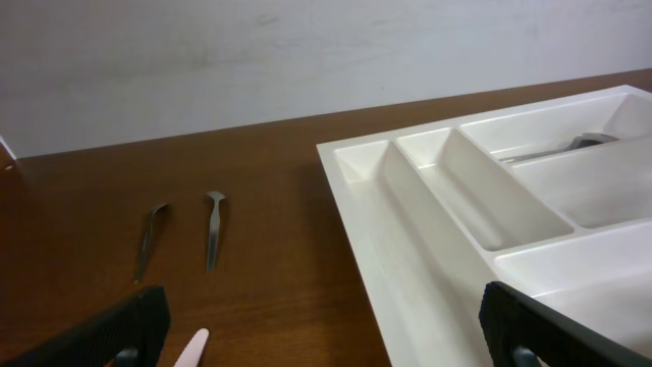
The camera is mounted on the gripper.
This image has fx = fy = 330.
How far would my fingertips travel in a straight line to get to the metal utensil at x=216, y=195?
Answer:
14.3 inches
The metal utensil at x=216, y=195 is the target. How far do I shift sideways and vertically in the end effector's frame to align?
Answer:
5.7 inches to the left, 5.1 inches down
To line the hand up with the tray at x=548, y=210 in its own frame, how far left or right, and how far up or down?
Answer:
7.5 inches to the right, 2.8 inches down
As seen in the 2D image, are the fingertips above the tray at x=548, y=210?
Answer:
no
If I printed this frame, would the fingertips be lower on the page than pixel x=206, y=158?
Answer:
yes
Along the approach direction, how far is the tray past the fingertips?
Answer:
6.8 inches
